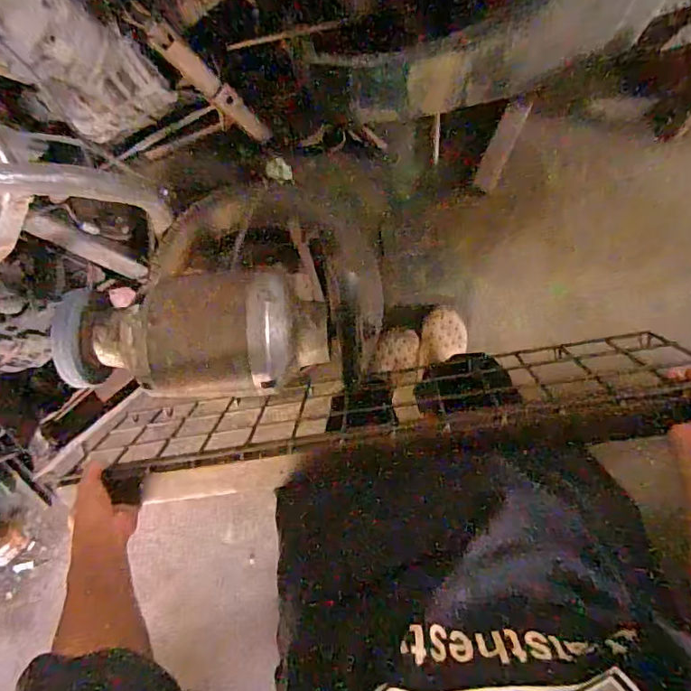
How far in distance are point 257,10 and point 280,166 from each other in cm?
31.1

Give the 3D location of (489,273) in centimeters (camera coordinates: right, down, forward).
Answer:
(33.1, -17.3, 119.8)

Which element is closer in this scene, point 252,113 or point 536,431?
point 536,431

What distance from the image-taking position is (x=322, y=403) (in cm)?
64.1

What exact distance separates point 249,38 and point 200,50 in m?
0.102

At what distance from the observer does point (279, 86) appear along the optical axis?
3.435 ft

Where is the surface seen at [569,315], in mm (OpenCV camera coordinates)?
(517, -75, 1213)

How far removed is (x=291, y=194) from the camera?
114.3cm

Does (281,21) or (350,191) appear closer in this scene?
(281,21)

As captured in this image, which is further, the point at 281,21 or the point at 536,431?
the point at 281,21

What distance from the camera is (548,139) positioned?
1.048 metres

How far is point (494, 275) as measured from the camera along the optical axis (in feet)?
3.934

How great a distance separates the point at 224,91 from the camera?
1.026 meters

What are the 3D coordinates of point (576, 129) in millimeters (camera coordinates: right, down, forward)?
(469, -445, 1044)

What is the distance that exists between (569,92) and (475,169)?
218 mm

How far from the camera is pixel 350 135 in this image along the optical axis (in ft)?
3.658

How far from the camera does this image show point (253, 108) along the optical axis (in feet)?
3.487

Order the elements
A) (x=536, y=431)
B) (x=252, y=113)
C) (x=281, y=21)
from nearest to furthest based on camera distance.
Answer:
1. (x=536, y=431)
2. (x=281, y=21)
3. (x=252, y=113)

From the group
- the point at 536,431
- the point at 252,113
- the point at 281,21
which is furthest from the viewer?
the point at 252,113

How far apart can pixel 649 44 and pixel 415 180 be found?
19.02 inches

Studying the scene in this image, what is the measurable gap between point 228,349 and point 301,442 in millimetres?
153

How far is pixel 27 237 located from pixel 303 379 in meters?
0.718

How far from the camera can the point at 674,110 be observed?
1017mm
